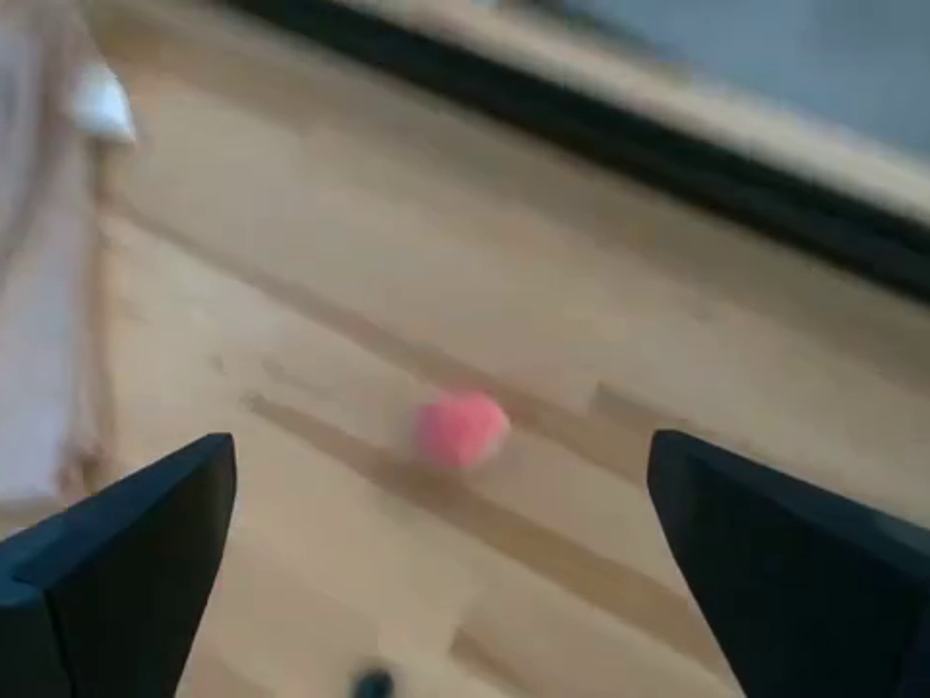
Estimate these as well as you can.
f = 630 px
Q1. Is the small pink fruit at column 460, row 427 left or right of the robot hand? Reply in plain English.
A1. In this image, the small pink fruit at column 460, row 427 sits on the gripper's right.

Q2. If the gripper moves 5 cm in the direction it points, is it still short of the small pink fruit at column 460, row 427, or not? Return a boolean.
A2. True

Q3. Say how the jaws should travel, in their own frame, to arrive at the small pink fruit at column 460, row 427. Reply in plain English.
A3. In the tool frame, the offset from the fingertips to the small pink fruit at column 460, row 427 is 1.4 cm right, 5.0 cm down and 10.8 cm forward.

